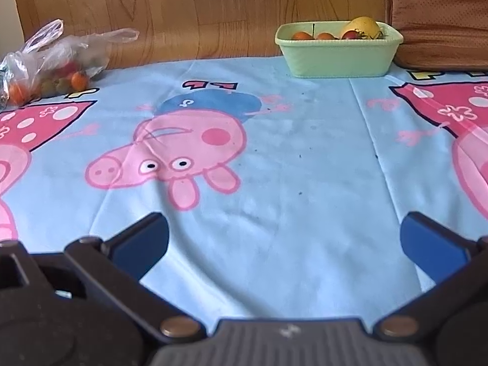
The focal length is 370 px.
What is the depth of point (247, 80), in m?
0.498
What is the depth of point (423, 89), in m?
0.439
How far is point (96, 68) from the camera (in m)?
0.548
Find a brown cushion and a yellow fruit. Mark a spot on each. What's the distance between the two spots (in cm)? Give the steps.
Brown cushion: pixel (474, 0), depth ≈ 56.9 cm
Yellow fruit: pixel (367, 22), depth ≈ 54.2 cm
Offset across the image ≈ 21.8 cm
Depth offset = 56.9 - 54.2 = 2.7 cm
Distance = √(offset across the image² + depth offset²) = √(21.8² + 2.7²) = 22.0 cm
